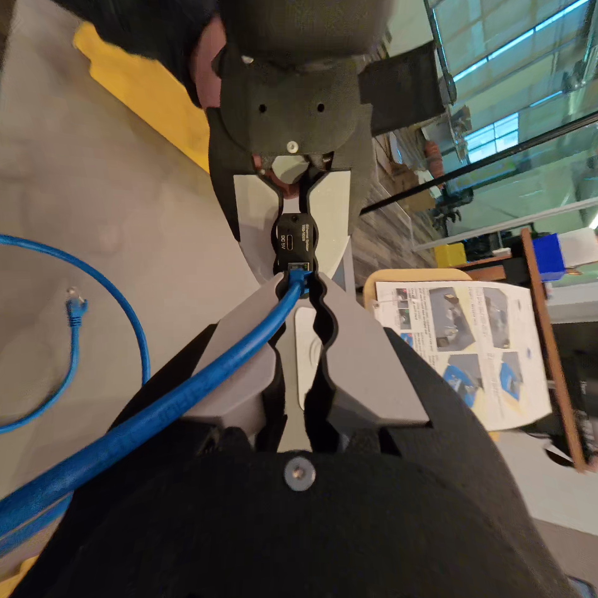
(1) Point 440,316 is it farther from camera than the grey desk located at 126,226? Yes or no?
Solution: Yes
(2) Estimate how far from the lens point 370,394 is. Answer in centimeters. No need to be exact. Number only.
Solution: 7
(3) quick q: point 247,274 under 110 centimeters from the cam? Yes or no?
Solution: Yes
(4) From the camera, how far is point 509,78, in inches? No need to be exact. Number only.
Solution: 195
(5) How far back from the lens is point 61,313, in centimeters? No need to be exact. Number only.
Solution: 27
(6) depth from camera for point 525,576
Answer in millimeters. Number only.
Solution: 39
